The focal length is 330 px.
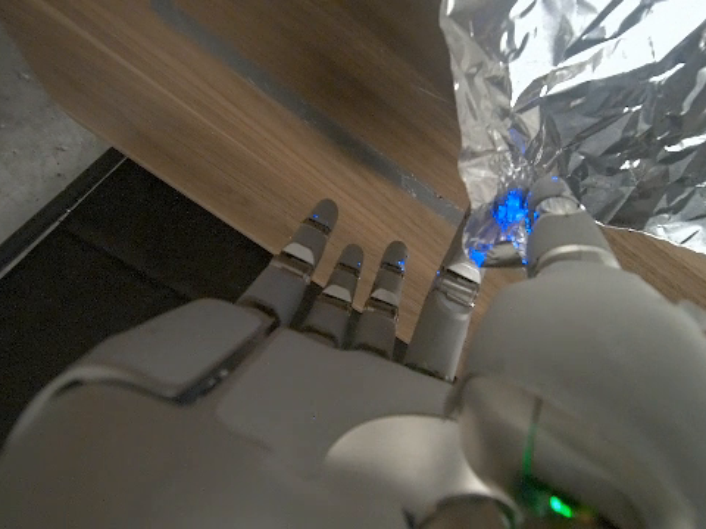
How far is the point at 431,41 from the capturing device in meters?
0.173

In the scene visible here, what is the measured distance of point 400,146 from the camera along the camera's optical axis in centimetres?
23.1

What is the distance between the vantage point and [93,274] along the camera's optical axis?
0.453 m

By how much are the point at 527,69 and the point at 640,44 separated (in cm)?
4.4

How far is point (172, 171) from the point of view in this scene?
44.6 centimetres

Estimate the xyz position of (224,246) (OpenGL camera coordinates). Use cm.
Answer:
(-17.6, 2.3, -48.4)

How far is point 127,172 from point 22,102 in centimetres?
11.4

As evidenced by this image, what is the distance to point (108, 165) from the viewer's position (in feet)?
1.686

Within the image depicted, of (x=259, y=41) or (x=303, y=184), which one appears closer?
(x=259, y=41)

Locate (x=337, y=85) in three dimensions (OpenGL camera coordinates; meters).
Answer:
(-0.009, 0.109, -0.224)

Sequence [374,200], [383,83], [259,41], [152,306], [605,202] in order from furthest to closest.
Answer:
[152,306] → [374,200] → [259,41] → [383,83] → [605,202]

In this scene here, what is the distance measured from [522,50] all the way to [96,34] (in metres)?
0.367

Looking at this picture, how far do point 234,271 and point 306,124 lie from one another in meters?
0.266

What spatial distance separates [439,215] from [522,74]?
0.139m

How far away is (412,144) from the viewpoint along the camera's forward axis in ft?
0.736

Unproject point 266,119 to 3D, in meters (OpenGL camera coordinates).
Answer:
(-0.069, 0.110, -0.285)

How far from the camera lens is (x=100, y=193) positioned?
0.499 m

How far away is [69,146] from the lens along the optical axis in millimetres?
529

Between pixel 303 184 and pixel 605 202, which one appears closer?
pixel 605 202

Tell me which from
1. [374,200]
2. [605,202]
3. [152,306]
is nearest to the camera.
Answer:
[605,202]

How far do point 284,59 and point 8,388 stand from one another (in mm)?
431

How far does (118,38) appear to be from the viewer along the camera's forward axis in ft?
1.020

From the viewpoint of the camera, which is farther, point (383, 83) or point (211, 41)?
point (211, 41)
